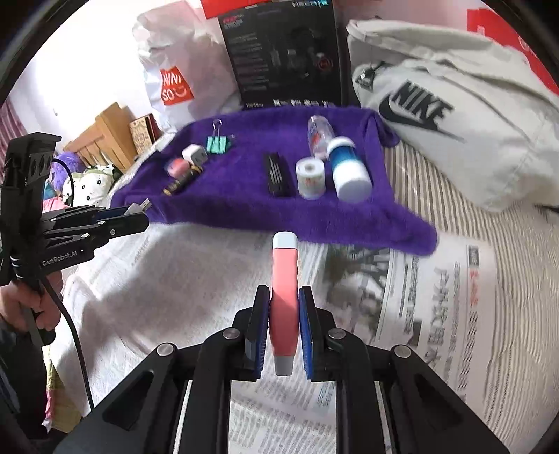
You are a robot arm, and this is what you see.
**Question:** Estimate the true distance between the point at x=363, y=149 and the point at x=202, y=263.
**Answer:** Around 23.4 centimetres, point to point.

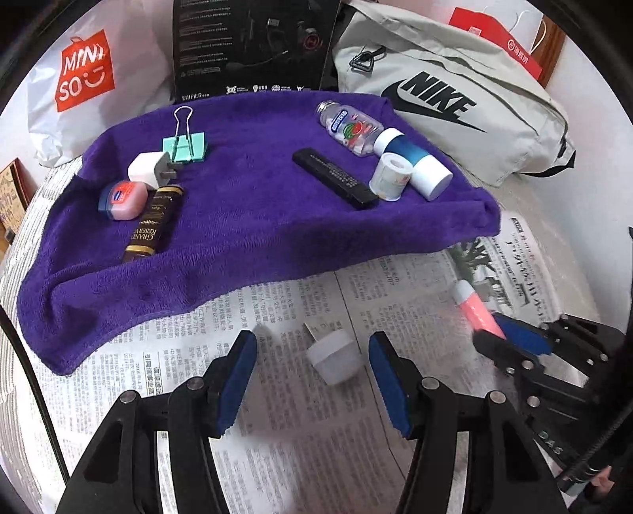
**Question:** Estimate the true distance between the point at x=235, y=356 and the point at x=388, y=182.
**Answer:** Around 16.1 centimetres, point to point.

